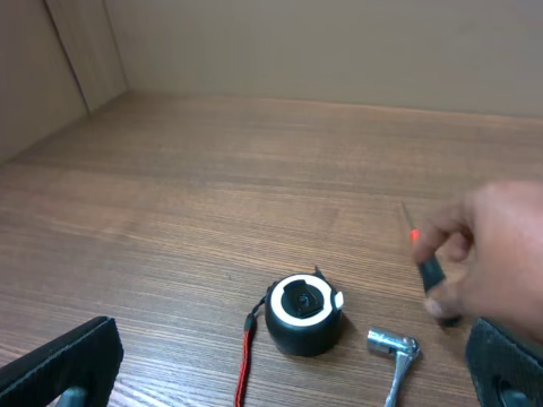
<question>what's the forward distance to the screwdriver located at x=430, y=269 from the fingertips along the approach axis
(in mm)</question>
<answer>~169 mm</answer>
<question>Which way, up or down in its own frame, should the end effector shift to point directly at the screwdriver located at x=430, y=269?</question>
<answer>Down</answer>
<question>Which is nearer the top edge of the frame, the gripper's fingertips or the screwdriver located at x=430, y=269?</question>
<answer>The screwdriver located at x=430, y=269</answer>
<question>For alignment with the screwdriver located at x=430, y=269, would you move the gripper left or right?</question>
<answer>Right</answer>
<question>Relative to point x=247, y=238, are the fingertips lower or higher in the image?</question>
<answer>Lower</answer>
